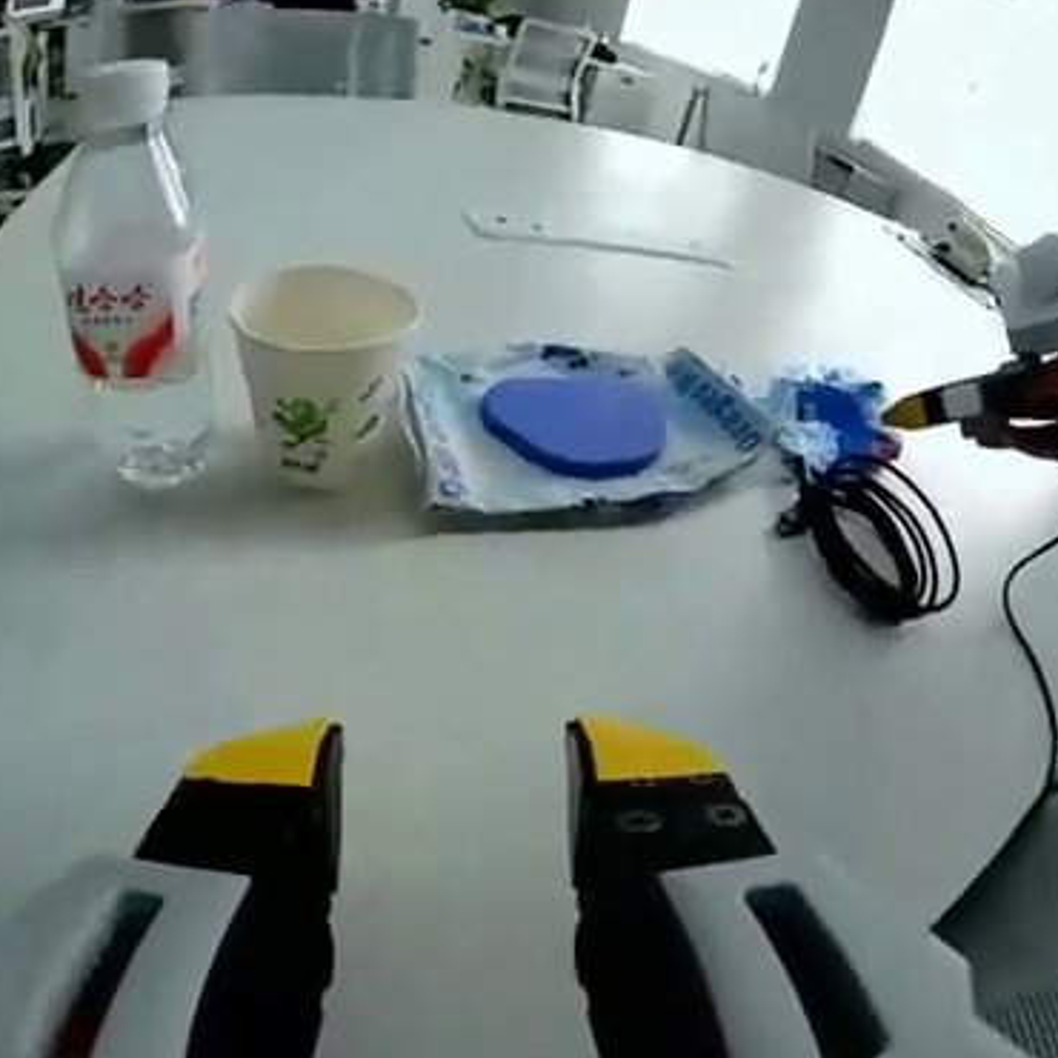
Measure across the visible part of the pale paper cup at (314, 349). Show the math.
Actual span ≈ 9.3 cm
Opposite edges: (282, 473), (336, 266)
Span in the image = sqrt((336 - 282)^2 + (473 - 266)^2) = 214 px
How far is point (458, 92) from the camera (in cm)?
304.3
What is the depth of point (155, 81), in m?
0.148
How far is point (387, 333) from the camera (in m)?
0.248
